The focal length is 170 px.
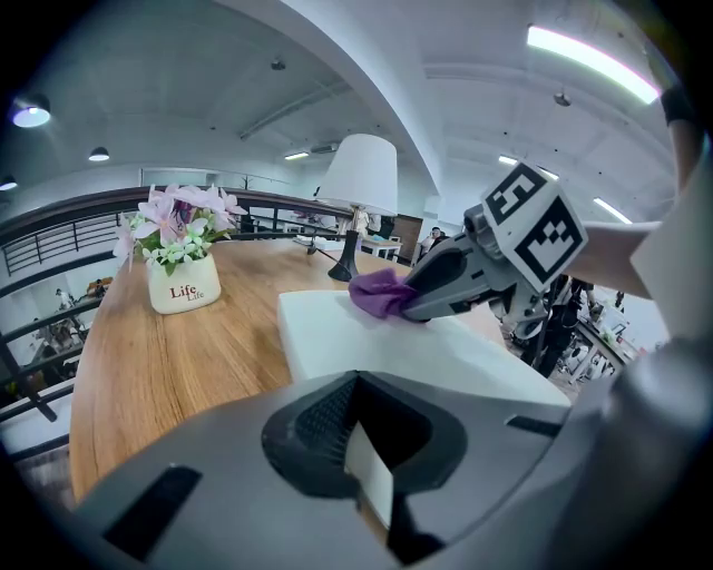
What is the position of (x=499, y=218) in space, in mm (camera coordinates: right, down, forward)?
(112, -54, 103)

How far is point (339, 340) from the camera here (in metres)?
0.151

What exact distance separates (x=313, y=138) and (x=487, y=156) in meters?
4.658

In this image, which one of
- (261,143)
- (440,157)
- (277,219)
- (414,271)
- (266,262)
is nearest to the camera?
(414,271)

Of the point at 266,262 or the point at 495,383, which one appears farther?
the point at 266,262

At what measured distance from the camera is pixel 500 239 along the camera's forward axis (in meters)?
0.098

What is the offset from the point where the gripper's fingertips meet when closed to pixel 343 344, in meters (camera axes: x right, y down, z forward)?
(-0.019, -0.002, 0.036)

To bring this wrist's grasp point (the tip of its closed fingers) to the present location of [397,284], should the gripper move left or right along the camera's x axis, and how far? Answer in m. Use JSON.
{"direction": "right", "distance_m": 0.040}

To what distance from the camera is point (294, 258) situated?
1.856 feet

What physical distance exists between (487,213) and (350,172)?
0.311 m

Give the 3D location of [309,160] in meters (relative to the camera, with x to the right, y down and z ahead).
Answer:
(-1.654, -4.471, 4.985)

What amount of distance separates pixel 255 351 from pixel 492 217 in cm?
28.3

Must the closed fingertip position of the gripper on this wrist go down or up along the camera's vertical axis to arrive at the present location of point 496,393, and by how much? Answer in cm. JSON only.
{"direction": "down", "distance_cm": 5.0}

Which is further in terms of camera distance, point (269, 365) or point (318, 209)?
point (318, 209)

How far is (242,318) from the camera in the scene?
0.748 feet

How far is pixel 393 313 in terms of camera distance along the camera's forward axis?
205 mm

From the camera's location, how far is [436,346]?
0.157 meters

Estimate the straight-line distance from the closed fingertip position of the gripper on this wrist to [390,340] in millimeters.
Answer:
52

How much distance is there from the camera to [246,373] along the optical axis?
15.1 cm

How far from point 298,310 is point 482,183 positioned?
516.7cm

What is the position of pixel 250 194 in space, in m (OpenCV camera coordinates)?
(-0.536, -0.473, 0.703)

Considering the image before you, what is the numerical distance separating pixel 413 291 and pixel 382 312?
1.82 inches

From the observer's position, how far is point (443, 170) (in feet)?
11.177

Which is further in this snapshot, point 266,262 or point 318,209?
point 318,209

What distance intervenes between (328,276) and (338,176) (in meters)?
0.261

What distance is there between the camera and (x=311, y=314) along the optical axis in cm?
17.9

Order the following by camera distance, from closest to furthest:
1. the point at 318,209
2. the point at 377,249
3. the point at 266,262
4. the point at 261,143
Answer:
the point at 266,262 → the point at 318,209 → the point at 377,249 → the point at 261,143
